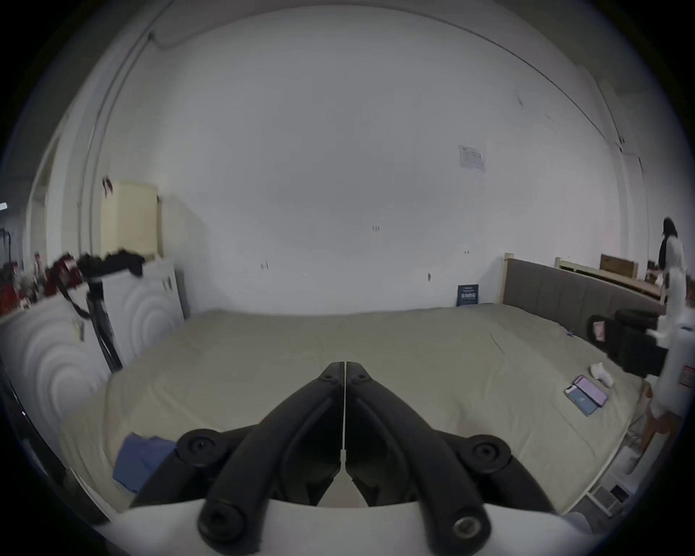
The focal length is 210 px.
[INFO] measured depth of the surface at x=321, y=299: 117.8 centimetres
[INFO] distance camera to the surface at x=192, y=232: 105.0 centimetres
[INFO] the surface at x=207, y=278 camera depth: 111.6 centimetres
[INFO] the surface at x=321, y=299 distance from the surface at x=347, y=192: 62.3 centimetres
